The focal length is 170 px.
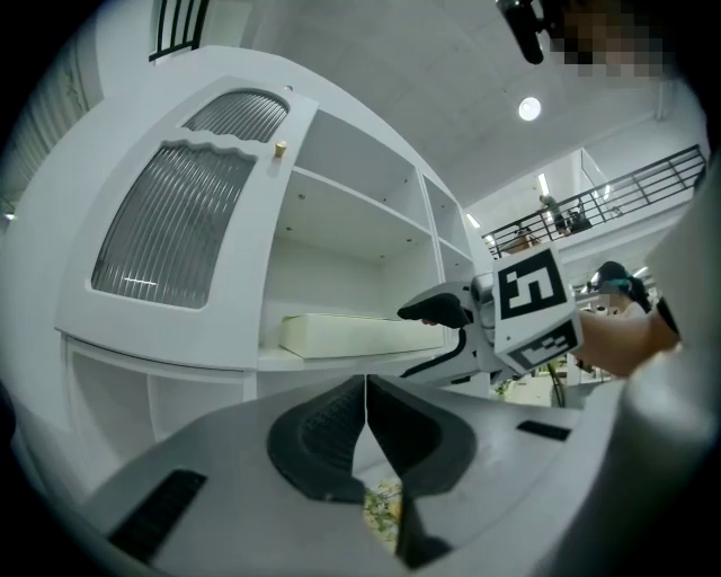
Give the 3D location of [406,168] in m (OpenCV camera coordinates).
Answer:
(0.167, -0.451, 0.549)

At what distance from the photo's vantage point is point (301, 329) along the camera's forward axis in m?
0.23

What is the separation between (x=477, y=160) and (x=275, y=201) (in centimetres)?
573.2

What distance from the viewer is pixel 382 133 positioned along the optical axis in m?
1.05

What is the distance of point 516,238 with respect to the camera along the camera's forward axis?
11.157 feet

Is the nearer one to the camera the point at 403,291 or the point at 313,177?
the point at 313,177

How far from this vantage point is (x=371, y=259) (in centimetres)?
60.7

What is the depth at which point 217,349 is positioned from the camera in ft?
0.46

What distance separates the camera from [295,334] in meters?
0.25

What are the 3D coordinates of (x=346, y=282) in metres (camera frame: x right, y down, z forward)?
(-0.049, -0.020, 0.546)

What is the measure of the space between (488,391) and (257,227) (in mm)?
797

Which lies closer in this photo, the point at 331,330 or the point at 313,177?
the point at 331,330

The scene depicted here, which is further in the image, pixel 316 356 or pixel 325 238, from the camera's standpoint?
pixel 325 238

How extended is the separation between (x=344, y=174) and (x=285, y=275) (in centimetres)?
44.8

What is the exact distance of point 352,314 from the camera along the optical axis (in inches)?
20.85

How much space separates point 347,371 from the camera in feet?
1.55

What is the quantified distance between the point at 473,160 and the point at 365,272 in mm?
5474

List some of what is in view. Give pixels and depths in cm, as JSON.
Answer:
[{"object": "box", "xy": [348, 335], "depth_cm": 23.2}]
